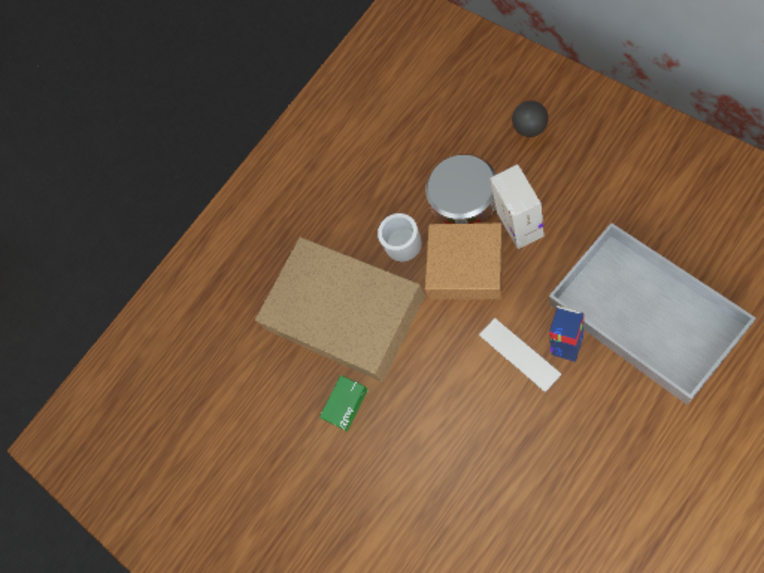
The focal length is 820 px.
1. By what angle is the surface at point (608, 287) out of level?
0 deg
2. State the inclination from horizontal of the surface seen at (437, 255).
0 deg
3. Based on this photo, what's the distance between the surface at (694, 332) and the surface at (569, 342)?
15 centimetres
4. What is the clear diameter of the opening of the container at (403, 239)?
4 centimetres
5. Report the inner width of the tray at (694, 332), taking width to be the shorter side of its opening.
10 centimetres
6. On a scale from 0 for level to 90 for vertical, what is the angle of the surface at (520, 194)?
0 deg
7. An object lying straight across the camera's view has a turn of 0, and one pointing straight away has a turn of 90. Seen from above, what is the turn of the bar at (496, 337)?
45 deg
